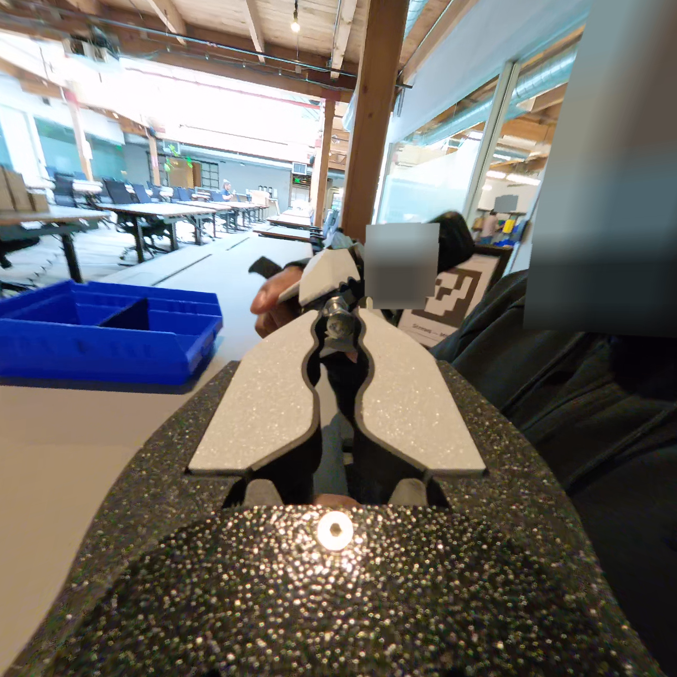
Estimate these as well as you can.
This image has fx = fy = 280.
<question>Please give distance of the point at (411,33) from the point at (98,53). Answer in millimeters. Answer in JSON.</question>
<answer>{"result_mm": 4620}</answer>
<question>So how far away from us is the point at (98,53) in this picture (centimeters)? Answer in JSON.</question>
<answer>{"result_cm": 425.0}</answer>
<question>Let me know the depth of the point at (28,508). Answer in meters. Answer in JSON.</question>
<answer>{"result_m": 0.273}</answer>
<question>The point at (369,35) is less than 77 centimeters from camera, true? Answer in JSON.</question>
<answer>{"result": false}</answer>
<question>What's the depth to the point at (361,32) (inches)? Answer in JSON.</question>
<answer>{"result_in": 160.0}</answer>
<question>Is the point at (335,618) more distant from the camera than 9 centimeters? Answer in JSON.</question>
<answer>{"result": false}</answer>
